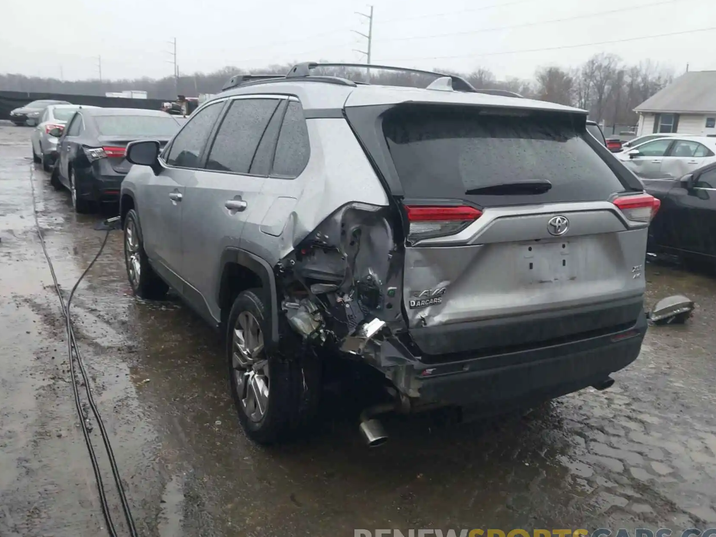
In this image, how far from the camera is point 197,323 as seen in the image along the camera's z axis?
5.54 metres

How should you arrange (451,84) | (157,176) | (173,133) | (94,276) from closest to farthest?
(451,84) < (157,176) < (94,276) < (173,133)

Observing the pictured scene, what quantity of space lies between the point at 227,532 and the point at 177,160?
9.97 ft

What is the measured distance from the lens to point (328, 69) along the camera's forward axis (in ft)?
13.4

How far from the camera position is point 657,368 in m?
4.94

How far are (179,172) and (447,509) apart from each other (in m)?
3.08

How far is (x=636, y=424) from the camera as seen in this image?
4029 mm

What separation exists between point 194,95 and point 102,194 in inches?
1700

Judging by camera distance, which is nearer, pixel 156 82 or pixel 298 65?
pixel 298 65

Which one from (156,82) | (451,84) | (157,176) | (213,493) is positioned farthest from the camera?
(156,82)

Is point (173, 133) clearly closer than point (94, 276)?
No

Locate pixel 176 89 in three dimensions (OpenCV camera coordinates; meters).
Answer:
(-16.58, -16.43, 59.33)

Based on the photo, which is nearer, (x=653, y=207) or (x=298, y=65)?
(x=653, y=207)

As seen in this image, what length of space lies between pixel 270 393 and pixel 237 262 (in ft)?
2.50

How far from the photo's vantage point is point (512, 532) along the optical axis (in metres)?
2.95

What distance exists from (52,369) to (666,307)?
512cm

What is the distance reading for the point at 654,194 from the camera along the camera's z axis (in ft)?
26.1

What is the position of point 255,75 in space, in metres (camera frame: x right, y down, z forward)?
(-0.75, -1.41, 4.72)

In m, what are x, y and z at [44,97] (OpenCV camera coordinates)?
(-19.85, -10.85, 41.15)

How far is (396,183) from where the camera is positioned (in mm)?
2748

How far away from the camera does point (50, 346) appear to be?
4.89m

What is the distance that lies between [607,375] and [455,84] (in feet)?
6.56

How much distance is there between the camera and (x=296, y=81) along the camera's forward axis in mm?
3761
